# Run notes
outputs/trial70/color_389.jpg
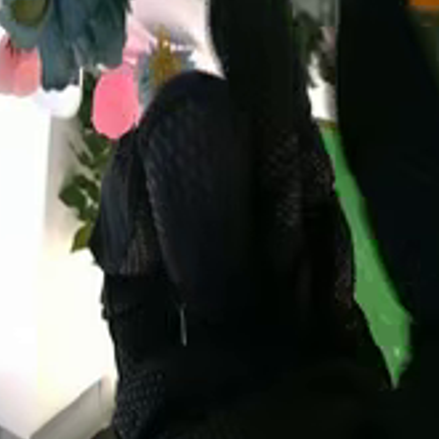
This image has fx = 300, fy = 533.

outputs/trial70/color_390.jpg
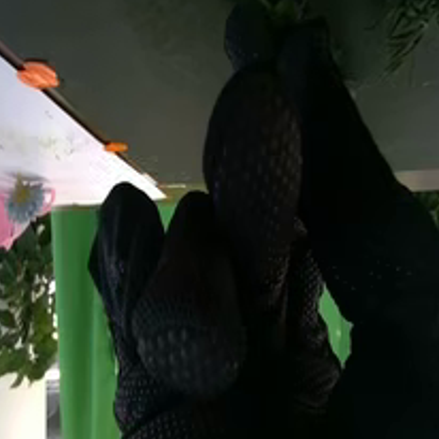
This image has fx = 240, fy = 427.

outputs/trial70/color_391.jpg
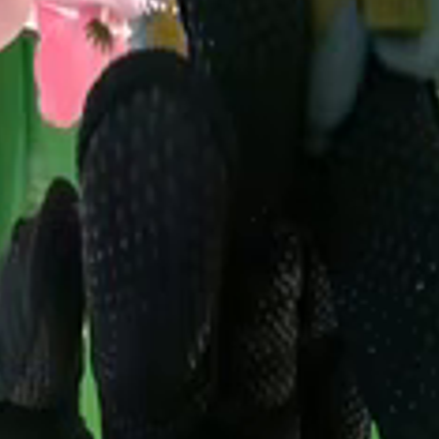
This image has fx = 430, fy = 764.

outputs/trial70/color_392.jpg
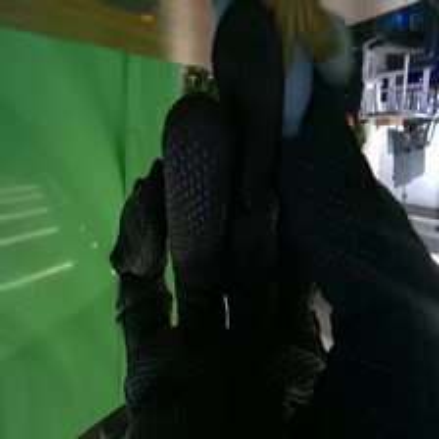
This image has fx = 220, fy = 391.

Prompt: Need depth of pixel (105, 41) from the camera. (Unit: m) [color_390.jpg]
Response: 0.11

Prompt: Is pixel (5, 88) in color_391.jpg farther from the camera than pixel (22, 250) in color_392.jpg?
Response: Yes.

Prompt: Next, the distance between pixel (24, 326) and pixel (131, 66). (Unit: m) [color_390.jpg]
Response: 3.14

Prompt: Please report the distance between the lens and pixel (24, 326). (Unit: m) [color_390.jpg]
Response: 2.50

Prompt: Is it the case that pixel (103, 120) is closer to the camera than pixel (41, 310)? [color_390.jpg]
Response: Yes.

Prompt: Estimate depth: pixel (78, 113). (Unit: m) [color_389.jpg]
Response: 2.89

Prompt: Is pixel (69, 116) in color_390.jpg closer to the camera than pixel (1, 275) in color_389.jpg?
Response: Yes.

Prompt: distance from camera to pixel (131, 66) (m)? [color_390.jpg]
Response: 0.12

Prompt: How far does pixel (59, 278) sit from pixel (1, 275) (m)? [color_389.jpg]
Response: 0.45

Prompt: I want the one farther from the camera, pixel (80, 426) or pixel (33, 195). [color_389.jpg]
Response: pixel (80, 426)

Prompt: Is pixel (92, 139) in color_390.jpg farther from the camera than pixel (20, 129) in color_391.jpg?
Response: No.

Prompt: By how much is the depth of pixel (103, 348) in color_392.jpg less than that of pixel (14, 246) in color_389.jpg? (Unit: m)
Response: 1.59

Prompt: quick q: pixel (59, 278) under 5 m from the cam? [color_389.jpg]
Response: Yes.

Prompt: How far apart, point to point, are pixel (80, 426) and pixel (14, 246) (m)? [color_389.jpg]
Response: 1.22

